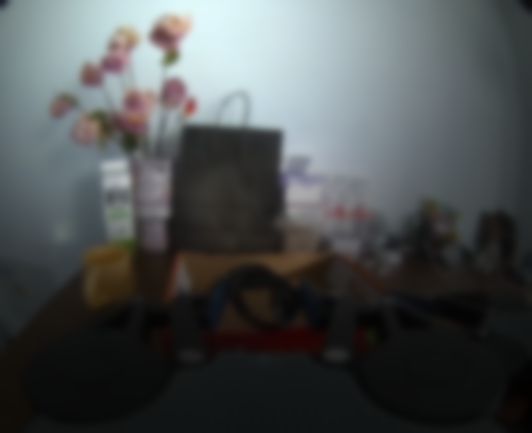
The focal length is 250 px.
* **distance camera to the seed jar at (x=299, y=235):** 24.9 inches.
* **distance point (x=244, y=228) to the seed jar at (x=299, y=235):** 5.5 inches.
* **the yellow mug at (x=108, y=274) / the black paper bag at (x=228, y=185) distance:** 13.6 inches.
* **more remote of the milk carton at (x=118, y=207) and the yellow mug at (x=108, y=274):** The milk carton.
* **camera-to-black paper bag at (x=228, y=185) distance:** 23.3 inches.
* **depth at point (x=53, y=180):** 23.5 inches.
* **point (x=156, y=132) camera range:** 23.6 inches.
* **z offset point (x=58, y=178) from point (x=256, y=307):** 7.1 inches.
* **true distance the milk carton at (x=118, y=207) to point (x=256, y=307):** 15.1 inches.
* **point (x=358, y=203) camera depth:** 28.4 inches.
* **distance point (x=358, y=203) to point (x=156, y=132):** 24.4 inches.
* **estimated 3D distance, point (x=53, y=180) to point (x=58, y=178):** 1.0 inches.
